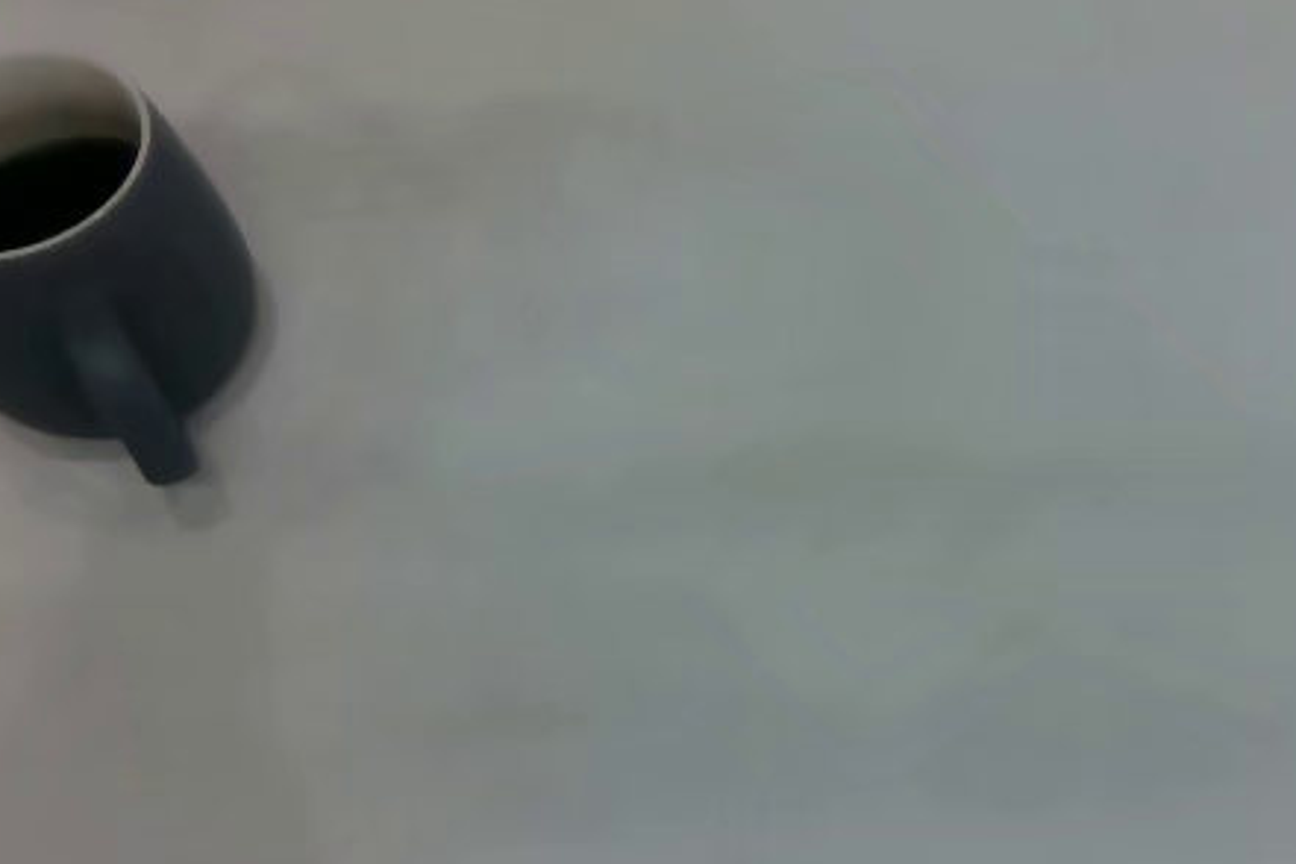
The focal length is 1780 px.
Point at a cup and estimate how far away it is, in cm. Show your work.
Position in the image: (80, 239)
Opposite edges: (94, 66), (94, 439)
Apparent size = 439 - 66 = 373 px
True size ≈ 10.8 cm
Depth = focal length × true size / apparent size = 1780 × 10.8 / 373 = 51.5 cm
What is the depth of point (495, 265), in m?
0.586
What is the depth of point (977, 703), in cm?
51.0
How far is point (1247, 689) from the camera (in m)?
0.513
